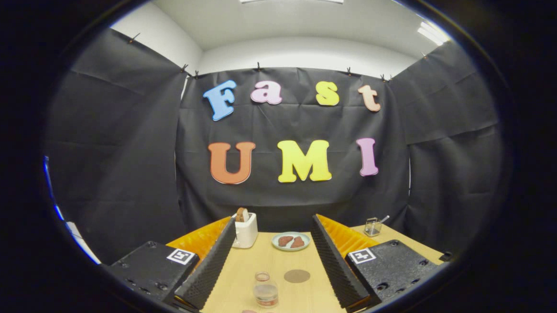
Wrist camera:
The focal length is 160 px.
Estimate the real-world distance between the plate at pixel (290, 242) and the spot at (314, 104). About 105.1 centimetres.
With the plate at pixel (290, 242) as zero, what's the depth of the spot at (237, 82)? About 43.8 centimetres.
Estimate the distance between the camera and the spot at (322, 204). About 92.6 centimetres.
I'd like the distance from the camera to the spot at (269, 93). About 111.2 centimetres.
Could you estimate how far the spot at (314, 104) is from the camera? About 109.5 centimetres.
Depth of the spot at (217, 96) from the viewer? About 110.1 centimetres.
